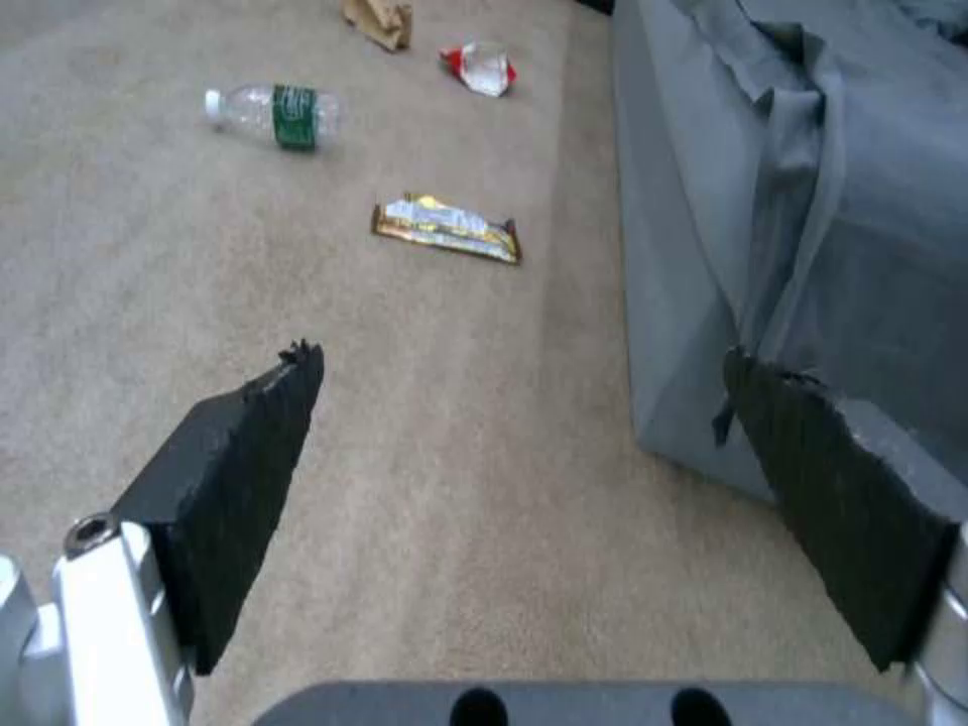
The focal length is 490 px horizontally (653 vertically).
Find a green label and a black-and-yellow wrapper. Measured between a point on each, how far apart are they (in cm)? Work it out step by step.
Green label: at (293, 104), depth ≈ 68.0 cm
Black-and-yellow wrapper: at (418, 218), depth ≈ 68.7 cm
Offset across the image ≈ 20.9 cm
Depth offset = 68.7 - 68.0 = 0.7 cm
Total distance = sqrt(offset across the image^2 + depth offset^2) = sqrt(20.9^2 + 0.7^2) = 20.9 cm
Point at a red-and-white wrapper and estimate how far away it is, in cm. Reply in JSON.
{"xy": [482, 64], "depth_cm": 100.2}
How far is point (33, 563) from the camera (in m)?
0.343
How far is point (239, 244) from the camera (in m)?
0.577
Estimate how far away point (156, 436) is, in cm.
41.9
